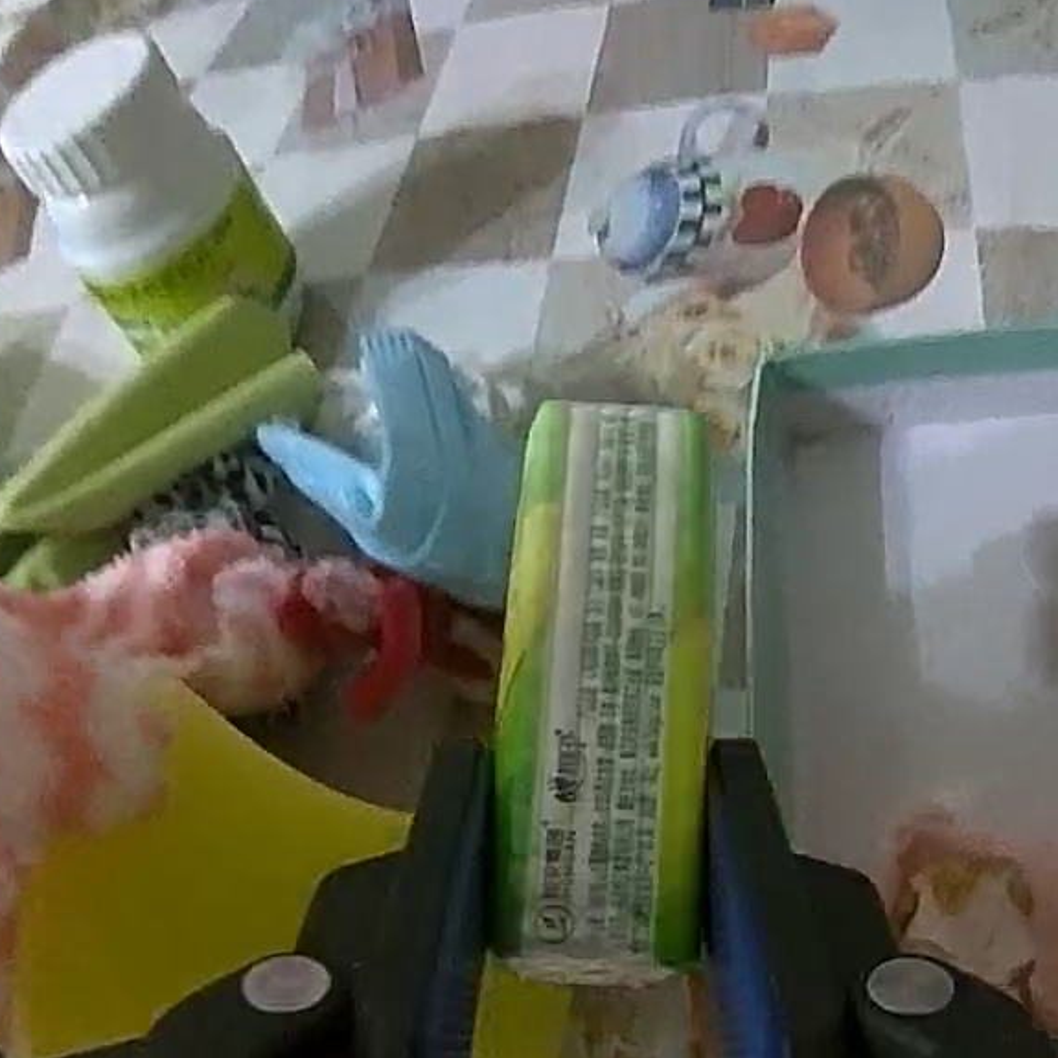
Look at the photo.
Estimate depth: the green packet at <608, 641>. Measure in centimeters. Return JSON.
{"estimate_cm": 11.8}
Quick check: width of the green packet at <608, 641>? Measure in centimeters. Return JSON.
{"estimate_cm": 2.2}
